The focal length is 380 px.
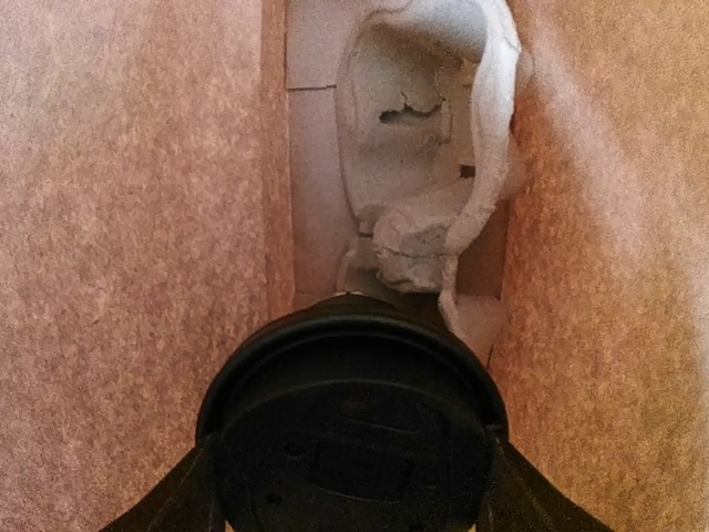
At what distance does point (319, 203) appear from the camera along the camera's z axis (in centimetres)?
19.9

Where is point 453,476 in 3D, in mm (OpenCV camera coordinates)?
(25, 48, 76)

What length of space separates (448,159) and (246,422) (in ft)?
0.46

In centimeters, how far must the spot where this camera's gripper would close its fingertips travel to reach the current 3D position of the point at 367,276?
11.4

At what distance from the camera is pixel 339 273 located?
0.21 meters

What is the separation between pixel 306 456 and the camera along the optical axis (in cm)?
7.7

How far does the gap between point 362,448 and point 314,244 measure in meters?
0.14

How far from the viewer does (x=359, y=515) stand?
0.08 meters

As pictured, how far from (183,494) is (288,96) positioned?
179 millimetres

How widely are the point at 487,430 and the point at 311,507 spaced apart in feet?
0.15

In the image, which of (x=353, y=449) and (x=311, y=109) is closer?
(x=353, y=449)

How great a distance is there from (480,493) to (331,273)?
0.15 meters

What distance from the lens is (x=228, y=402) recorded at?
8.7 cm

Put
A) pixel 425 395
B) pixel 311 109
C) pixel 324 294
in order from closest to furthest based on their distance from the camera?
pixel 425 395 → pixel 311 109 → pixel 324 294

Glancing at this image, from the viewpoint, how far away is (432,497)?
77 millimetres

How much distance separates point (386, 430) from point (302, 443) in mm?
18

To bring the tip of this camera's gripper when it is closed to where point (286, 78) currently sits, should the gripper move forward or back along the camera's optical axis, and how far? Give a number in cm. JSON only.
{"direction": "forward", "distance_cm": 8.6}

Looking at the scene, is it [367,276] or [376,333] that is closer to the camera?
[376,333]

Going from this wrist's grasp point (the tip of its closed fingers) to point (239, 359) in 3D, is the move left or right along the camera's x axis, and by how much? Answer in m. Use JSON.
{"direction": "left", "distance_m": 0.026}

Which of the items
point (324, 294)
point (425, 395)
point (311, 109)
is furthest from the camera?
point (324, 294)

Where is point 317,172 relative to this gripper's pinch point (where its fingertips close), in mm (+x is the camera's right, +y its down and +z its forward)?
(-16, -99, 101)

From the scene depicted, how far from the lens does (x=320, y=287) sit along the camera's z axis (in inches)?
8.34

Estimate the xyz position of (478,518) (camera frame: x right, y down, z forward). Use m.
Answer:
(0.032, 0.062, 0.075)

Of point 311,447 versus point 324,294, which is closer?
point 311,447

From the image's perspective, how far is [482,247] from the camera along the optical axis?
183 millimetres

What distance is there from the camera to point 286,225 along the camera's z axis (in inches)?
7.75

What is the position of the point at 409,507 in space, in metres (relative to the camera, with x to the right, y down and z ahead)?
(0.015, 0.058, 0.077)
